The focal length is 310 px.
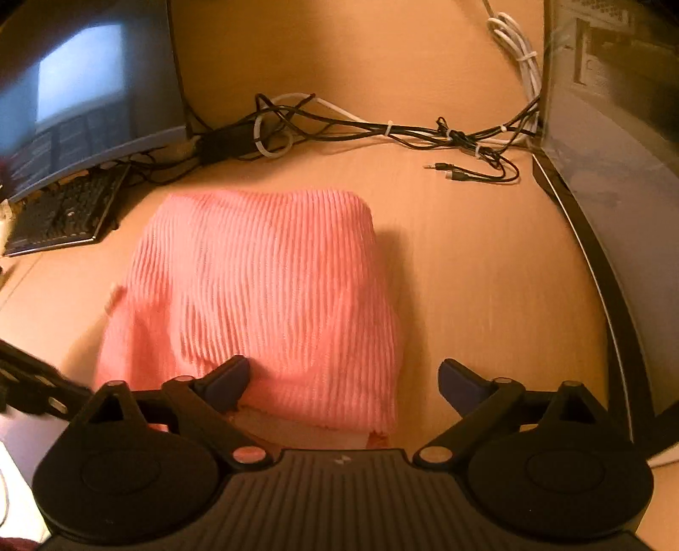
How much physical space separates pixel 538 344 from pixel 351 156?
0.315 meters

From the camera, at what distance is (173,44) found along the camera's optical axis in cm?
20.7

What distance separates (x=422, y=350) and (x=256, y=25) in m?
0.477

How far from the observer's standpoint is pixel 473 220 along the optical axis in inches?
10.74

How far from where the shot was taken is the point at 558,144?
0.248 metres

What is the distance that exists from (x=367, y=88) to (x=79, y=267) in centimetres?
45.8

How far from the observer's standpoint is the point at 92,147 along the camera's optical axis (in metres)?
0.294

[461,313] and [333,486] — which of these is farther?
[461,313]

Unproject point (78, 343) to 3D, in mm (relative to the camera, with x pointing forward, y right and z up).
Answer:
(222, -254, -54)

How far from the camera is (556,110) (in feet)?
0.789

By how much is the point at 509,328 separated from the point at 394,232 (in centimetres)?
12.8

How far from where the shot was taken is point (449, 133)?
1.190ft

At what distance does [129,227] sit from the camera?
1.139 feet

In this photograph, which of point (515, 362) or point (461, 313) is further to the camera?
point (461, 313)

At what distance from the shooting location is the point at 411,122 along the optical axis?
0.394m

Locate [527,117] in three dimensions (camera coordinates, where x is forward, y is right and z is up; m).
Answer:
(0.318, 0.240, 0.221)

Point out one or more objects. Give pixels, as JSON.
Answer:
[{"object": "glass-sided computer case", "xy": [615, 127]}, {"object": "monitor", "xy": [85, 93]}]

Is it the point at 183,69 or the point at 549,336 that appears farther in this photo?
the point at 183,69
